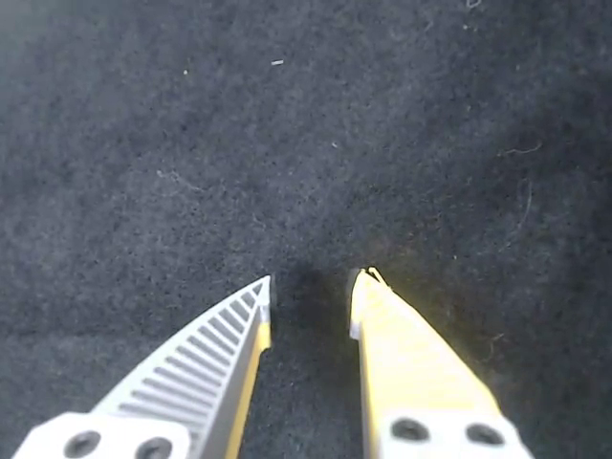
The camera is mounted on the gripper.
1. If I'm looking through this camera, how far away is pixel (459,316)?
5.0 inches
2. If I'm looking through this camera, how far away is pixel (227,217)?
5.0 inches
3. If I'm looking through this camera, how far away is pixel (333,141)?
4.8 inches
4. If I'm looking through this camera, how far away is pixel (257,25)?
4.7 inches
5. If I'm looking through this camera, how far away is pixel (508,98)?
4.7 inches
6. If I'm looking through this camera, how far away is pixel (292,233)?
4.9 inches
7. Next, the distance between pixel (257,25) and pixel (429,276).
3.4 inches
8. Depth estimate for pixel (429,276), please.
4.9 inches
